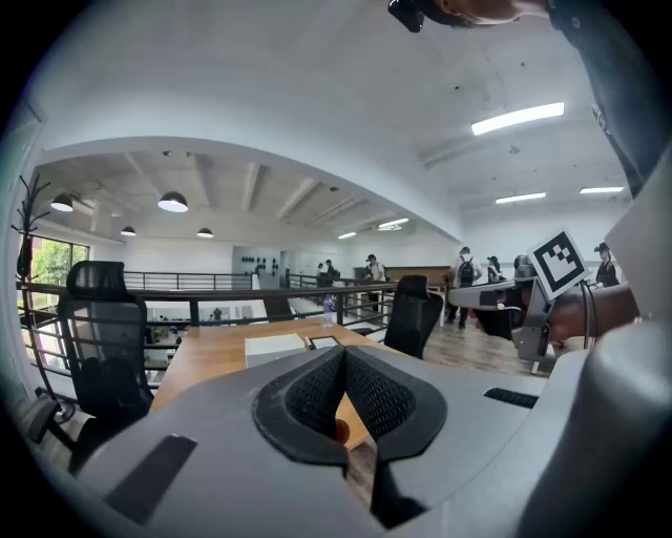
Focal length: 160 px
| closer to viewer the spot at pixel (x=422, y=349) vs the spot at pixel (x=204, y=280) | the spot at pixel (x=422, y=349) |
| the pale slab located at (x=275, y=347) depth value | 0.61m |
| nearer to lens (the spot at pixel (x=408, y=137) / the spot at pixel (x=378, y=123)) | the spot at pixel (x=378, y=123) |
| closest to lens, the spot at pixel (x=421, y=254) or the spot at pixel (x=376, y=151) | the spot at pixel (x=376, y=151) |
